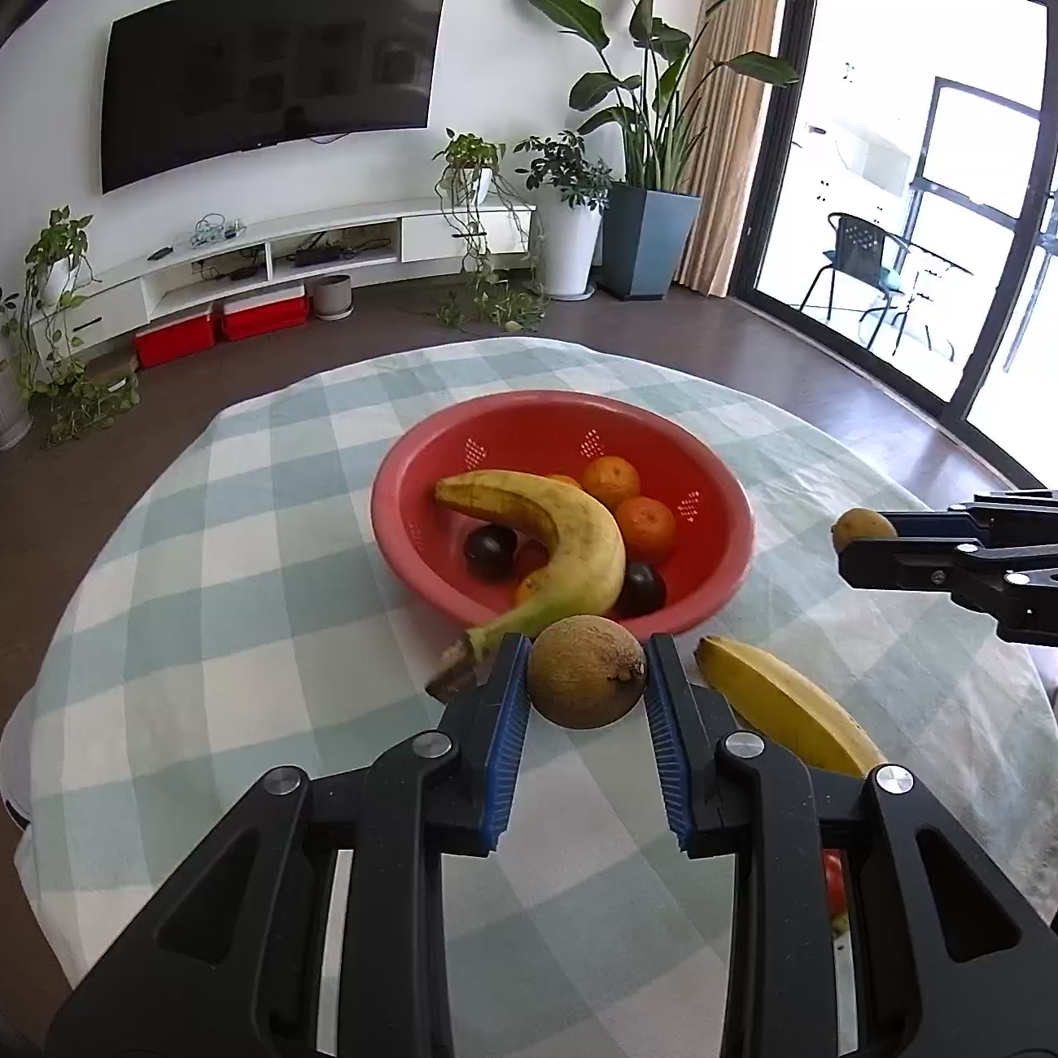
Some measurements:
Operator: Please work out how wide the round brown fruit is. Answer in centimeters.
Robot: 2.6
